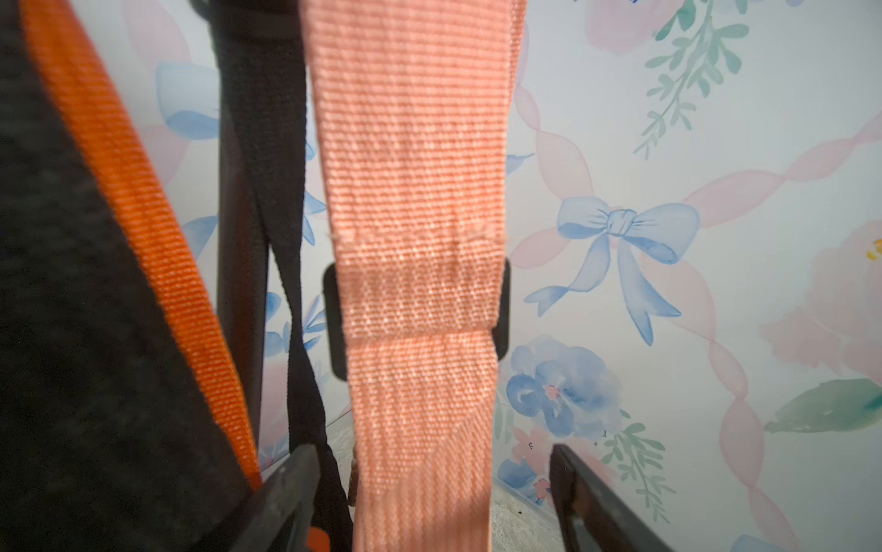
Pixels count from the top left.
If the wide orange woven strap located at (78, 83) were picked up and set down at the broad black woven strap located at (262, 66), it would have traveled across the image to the right.
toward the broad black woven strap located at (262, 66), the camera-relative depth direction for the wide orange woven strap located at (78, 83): farther
